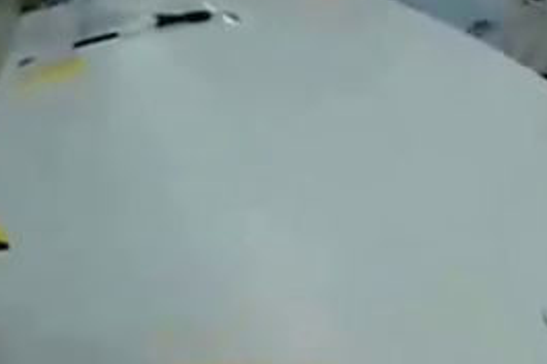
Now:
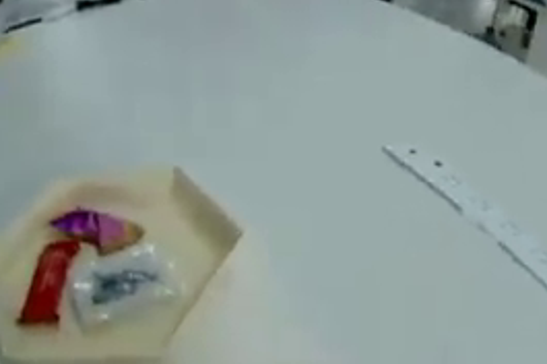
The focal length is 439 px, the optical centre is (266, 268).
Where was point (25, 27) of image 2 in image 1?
[98, 43]
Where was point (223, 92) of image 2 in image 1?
[358, 197]
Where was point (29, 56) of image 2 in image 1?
[100, 81]
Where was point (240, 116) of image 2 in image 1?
[384, 247]
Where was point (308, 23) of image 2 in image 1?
[431, 83]
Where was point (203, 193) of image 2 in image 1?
out of view
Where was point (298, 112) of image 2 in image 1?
[449, 245]
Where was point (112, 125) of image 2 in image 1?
[223, 238]
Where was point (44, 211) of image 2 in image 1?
out of view
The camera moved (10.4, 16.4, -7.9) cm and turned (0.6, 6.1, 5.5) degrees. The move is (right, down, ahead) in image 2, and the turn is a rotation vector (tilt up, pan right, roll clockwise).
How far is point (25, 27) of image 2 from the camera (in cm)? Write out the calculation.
Match in image 1: (98, 43)
Lens distortion: too large to triangulate
Depth ≈ 93.4 cm
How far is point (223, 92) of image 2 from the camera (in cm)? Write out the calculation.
Match in image 1: (358, 197)
Lens distortion: too large to triangulate
Depth ≈ 58.2 cm
